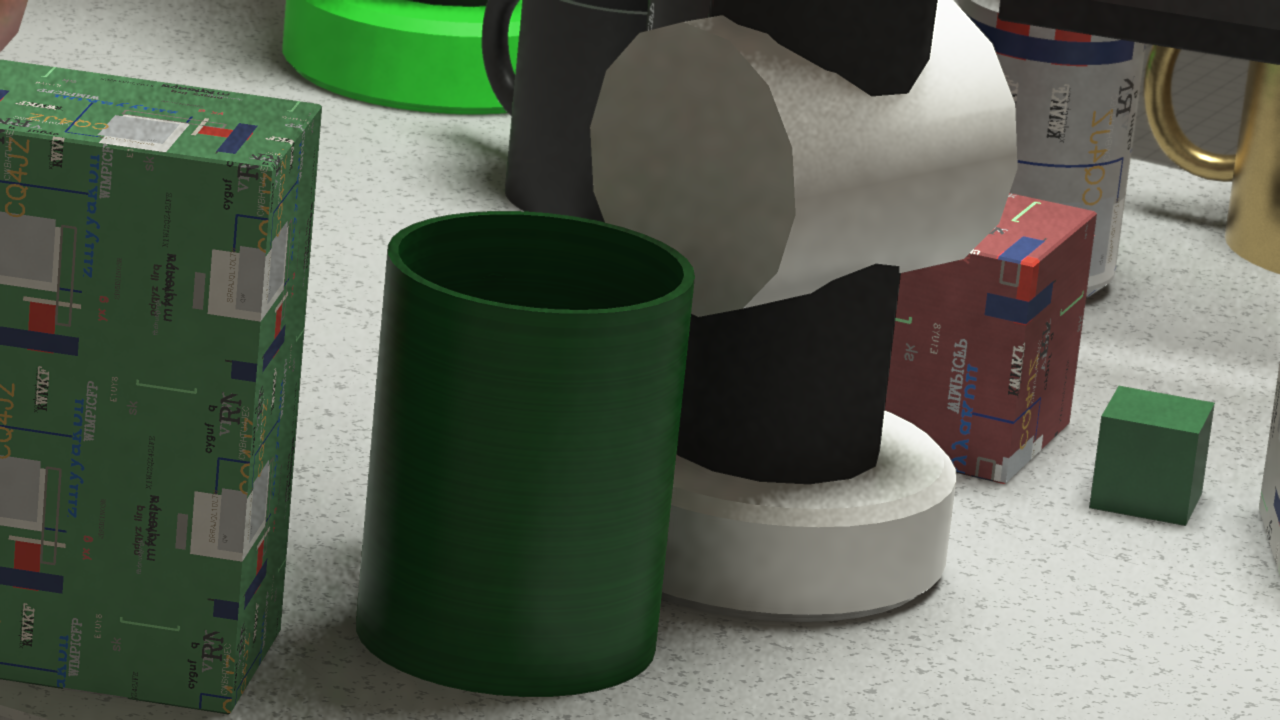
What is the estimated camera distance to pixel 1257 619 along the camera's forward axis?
5.206 ft

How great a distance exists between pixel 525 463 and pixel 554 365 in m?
0.029

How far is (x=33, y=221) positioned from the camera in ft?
4.637

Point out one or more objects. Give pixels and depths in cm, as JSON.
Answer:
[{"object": "mug", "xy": [523, 452], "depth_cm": 145.6}]

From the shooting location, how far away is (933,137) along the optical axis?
153.2 centimetres

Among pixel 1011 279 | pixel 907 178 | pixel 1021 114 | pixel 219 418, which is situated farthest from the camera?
pixel 1021 114

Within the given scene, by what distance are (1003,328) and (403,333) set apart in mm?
259

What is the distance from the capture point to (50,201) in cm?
141.1

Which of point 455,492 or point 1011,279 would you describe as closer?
point 455,492

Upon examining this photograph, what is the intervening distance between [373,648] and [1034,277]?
26.8 cm

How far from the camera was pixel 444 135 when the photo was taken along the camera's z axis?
1.953 meters

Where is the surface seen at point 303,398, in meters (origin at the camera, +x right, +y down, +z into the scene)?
(-0.105, 0.012, 1.684)

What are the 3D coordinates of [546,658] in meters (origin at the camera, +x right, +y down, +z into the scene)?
(-0.026, 0.082, 1.478)

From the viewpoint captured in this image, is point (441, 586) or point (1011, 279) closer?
point (441, 586)

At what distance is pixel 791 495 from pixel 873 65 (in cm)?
12.7

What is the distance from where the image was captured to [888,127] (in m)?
1.519

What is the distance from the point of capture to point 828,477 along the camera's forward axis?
61.42 inches

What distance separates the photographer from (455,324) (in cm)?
145.0
